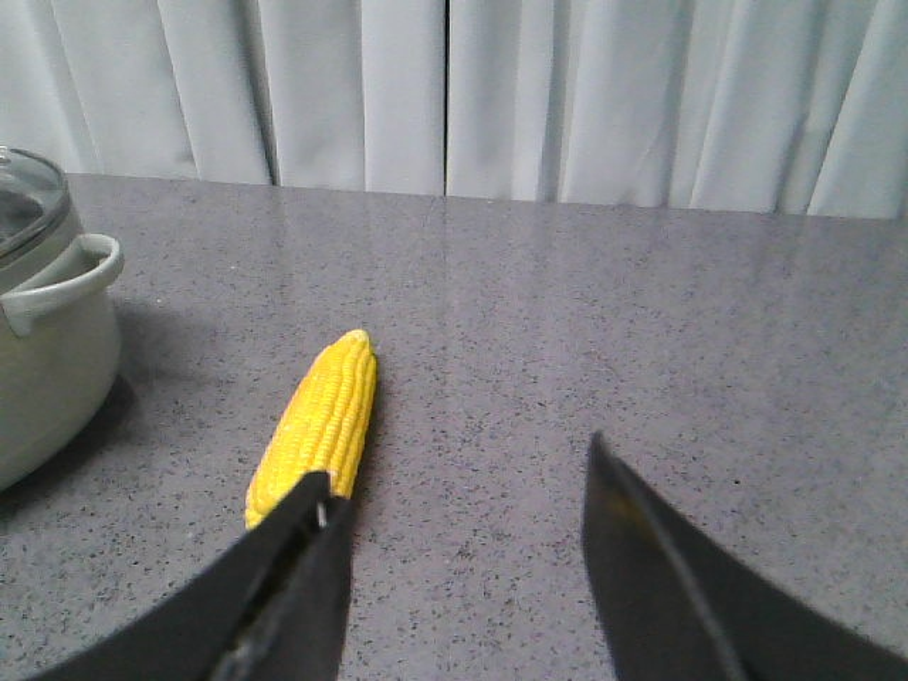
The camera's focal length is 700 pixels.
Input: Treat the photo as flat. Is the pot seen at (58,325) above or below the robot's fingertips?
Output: Above.
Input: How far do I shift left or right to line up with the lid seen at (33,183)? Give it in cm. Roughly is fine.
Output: 26 left
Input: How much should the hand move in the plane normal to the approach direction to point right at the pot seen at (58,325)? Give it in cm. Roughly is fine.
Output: 21 left / 6 down
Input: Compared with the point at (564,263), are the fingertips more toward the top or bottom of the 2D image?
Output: Bottom.
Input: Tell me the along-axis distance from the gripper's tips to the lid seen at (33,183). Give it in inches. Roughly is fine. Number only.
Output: 13
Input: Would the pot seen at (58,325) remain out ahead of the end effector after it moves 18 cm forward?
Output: Yes.
